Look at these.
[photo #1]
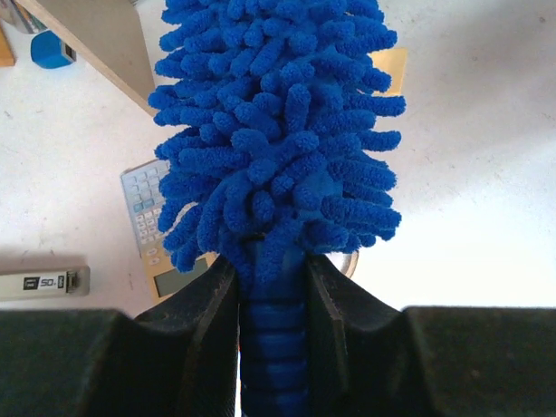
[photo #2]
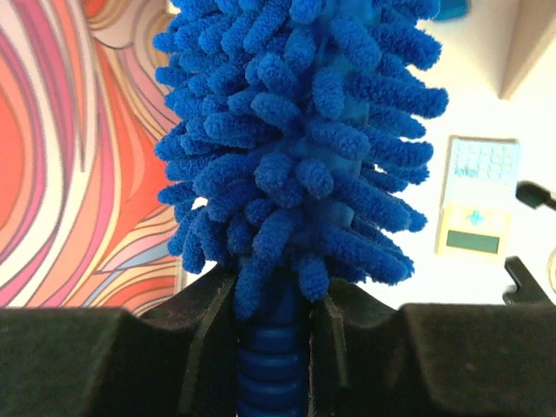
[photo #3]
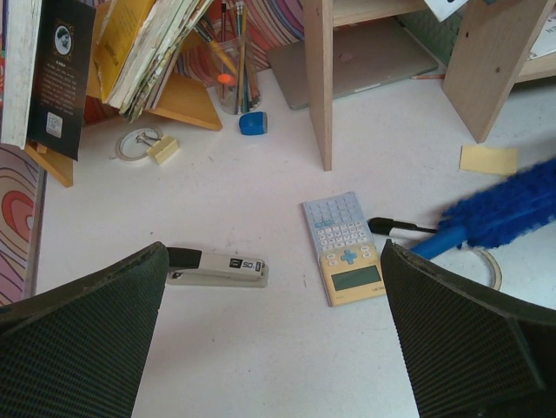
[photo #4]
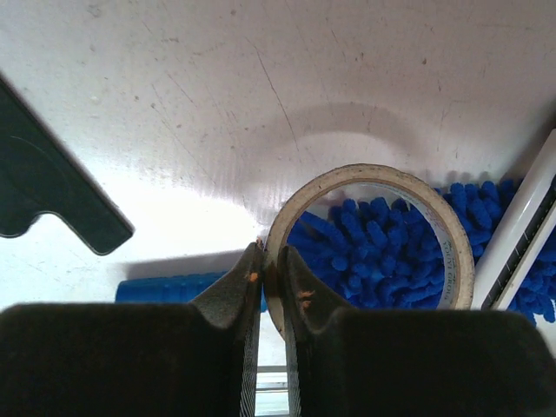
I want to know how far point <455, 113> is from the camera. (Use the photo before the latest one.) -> 59.5 cm
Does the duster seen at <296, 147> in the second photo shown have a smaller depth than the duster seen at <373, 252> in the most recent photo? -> yes
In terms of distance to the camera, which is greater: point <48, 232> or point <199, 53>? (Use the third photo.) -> point <199, 53>
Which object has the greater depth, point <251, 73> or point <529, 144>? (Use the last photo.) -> point <529, 144>
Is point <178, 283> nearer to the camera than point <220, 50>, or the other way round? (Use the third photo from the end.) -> point <220, 50>
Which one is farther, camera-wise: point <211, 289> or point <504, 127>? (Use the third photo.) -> point <504, 127>
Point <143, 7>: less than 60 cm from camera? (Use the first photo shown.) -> yes
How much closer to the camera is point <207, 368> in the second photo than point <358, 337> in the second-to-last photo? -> 34.9 cm
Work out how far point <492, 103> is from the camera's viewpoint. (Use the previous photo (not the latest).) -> 49.4 cm
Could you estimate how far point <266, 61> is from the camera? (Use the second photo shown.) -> 8.9 cm
